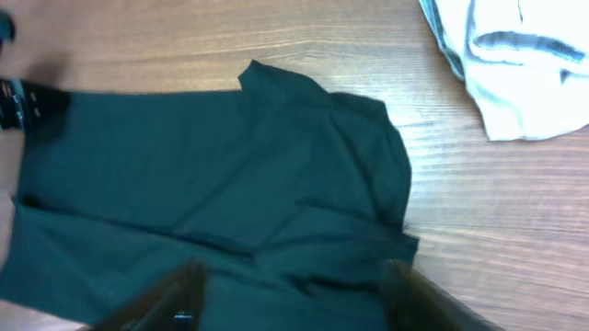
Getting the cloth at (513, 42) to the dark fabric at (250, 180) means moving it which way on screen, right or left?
Left
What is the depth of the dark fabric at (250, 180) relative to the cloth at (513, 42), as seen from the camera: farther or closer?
Farther
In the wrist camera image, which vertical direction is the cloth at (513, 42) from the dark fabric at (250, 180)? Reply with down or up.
Up
